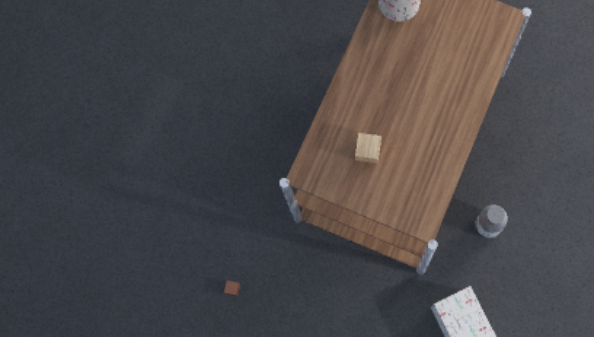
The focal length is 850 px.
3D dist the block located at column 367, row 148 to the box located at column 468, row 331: 0.4 m
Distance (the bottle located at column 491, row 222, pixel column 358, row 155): 0.3 m
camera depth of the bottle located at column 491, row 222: 1.4 m
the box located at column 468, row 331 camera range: 1.4 m
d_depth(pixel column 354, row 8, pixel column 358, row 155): 0.4 m
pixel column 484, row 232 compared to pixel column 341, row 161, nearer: pixel column 341, row 161
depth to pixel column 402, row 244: 1.4 m
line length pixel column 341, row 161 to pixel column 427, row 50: 0.2 m
